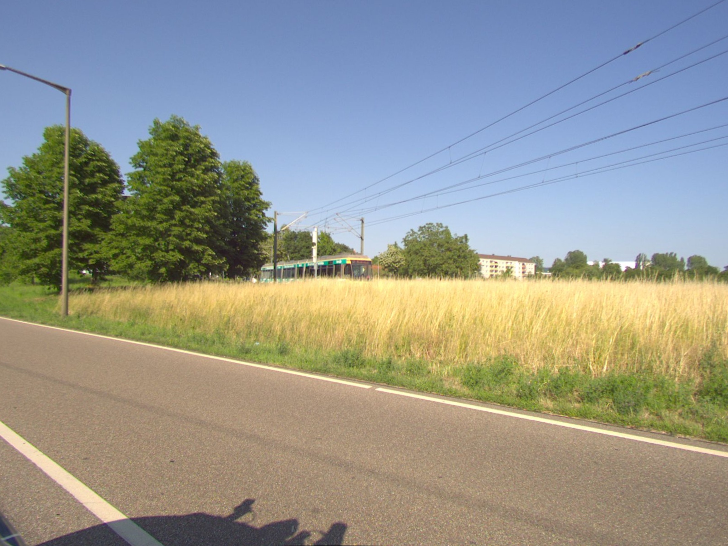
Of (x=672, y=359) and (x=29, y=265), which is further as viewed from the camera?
(x=29, y=265)

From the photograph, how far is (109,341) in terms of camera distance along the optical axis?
36.3 feet

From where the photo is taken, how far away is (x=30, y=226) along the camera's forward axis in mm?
25783

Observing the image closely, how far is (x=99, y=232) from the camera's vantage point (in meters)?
27.9

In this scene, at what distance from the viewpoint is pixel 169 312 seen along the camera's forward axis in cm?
1371

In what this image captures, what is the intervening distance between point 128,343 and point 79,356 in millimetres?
1933

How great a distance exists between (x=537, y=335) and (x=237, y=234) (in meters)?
28.2

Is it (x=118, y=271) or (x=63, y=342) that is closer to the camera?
(x=63, y=342)

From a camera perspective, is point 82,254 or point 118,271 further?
point 82,254

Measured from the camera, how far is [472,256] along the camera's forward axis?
78.3 m

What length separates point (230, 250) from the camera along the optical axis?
31337mm

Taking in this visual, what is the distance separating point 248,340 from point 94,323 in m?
7.40

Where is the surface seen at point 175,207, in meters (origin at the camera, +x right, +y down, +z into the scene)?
(-10.74, -3.63, 25.19)

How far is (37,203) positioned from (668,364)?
31.2 meters

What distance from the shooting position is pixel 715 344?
20.4ft

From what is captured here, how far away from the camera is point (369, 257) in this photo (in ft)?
123

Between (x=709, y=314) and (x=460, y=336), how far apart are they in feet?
11.3

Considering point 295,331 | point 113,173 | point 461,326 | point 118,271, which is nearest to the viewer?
point 461,326

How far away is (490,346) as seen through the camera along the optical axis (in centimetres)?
748

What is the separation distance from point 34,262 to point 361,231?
2724 centimetres

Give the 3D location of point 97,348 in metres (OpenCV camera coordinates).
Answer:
(-5.91, 1.63, 9.68)

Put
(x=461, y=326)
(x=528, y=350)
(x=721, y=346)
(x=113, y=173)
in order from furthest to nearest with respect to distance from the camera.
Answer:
1. (x=113, y=173)
2. (x=461, y=326)
3. (x=528, y=350)
4. (x=721, y=346)

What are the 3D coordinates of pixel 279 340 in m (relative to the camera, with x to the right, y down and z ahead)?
(-1.93, 1.48, 10.15)
